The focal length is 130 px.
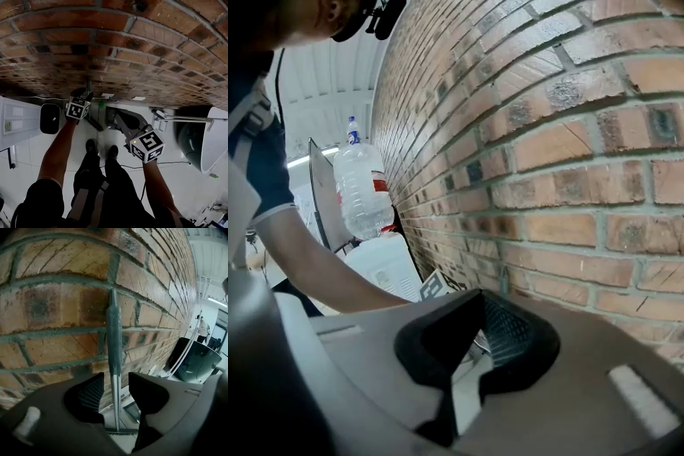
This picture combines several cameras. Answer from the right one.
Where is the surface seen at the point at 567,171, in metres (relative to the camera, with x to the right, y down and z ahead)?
(0.138, -0.073, 0.126)

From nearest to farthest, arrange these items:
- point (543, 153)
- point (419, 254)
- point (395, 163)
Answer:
point (543, 153), point (395, 163), point (419, 254)

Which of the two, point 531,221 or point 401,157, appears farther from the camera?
point 401,157

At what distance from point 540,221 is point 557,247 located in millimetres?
49

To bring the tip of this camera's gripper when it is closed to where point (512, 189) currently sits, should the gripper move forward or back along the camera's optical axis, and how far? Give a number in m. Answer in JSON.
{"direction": "forward", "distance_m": 0.098}

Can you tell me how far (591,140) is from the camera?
8.8cm

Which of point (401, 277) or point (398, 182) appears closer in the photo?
point (401, 277)

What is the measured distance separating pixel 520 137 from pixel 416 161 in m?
0.447

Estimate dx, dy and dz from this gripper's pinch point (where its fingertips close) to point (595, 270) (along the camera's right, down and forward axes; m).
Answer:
(0.181, 0.014, 0.017)

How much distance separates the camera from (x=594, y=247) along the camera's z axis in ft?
0.397

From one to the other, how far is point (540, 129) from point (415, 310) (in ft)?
0.772

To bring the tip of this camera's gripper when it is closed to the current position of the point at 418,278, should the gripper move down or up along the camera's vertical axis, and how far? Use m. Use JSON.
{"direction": "down", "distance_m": 0.194}

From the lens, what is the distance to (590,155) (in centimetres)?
9.6

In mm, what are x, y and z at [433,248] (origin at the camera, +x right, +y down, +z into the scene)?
(-114, 104, 674)

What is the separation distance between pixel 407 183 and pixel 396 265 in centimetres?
40.7

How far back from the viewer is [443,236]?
50.7 centimetres

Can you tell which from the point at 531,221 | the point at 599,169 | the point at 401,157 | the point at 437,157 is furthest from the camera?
the point at 401,157

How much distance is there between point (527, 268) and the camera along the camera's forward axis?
0.766 ft

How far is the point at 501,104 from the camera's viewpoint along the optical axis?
0.161 m

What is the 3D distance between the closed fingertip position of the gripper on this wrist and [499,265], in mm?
217

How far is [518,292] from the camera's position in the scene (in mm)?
275

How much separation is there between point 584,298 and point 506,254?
0.556ft

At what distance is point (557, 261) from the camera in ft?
0.579

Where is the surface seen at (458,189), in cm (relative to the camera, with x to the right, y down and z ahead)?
(0.4, -9.8, 33.4)

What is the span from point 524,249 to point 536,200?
0.320ft

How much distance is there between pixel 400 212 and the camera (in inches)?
43.49

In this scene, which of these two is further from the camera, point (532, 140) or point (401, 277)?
point (401, 277)
